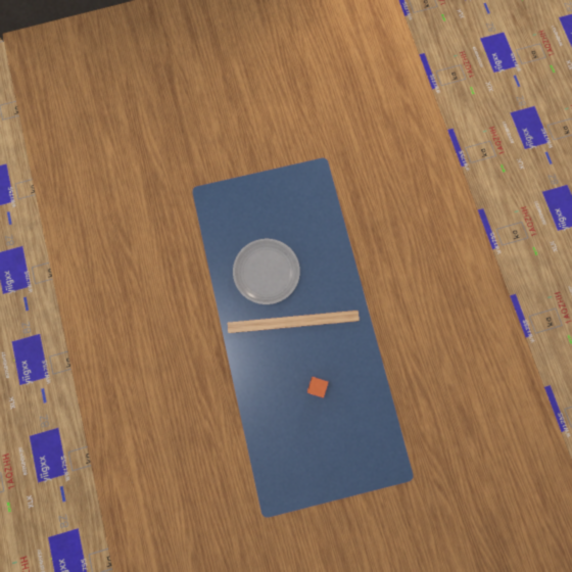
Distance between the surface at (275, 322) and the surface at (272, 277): 4 inches
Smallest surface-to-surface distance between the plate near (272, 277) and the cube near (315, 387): 6 inches
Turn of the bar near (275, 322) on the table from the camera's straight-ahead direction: 86°
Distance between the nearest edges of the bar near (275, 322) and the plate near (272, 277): 1 inch
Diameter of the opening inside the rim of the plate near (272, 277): 5 inches
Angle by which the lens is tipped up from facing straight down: 10°
